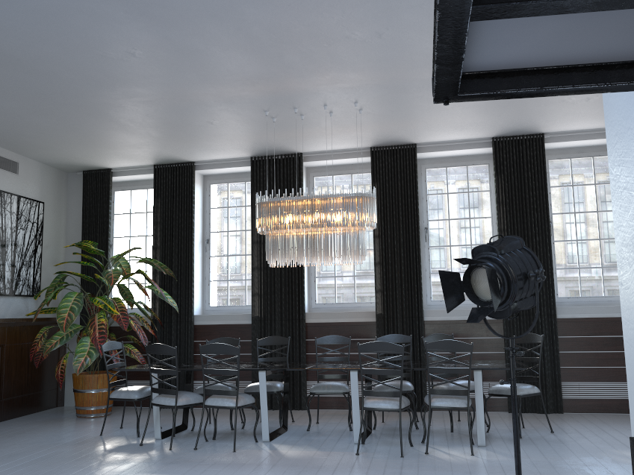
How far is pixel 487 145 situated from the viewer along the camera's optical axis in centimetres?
819

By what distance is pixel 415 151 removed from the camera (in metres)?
8.31

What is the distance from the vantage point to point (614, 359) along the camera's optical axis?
756 centimetres

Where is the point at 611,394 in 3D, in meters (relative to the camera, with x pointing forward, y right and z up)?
(7.53, 3.36, -1.79)

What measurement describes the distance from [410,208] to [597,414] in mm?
3198

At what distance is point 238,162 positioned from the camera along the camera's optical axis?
905 cm

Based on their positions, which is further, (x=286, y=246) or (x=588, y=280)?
(x=588, y=280)

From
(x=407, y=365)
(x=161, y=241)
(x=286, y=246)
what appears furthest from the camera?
(x=161, y=241)

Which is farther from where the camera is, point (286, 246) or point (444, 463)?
point (286, 246)

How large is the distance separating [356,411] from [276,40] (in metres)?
3.38

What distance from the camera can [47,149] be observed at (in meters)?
8.34

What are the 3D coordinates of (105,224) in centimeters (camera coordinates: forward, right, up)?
(938, -297, 18)

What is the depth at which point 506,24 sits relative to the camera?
1789 millimetres

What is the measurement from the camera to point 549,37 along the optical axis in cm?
188

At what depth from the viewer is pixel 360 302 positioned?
8745mm

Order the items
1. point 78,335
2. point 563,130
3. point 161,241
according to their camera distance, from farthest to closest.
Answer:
point 161,241
point 78,335
point 563,130

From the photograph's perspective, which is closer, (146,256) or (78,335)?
(78,335)

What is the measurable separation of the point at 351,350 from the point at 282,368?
88.4 inches

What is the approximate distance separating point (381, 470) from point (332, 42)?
11.0 feet

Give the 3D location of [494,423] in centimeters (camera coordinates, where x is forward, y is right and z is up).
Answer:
(705, 188, -198)

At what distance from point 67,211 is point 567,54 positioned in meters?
8.84

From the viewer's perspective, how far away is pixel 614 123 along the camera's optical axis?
3350 mm

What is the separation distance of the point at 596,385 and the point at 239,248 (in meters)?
4.87
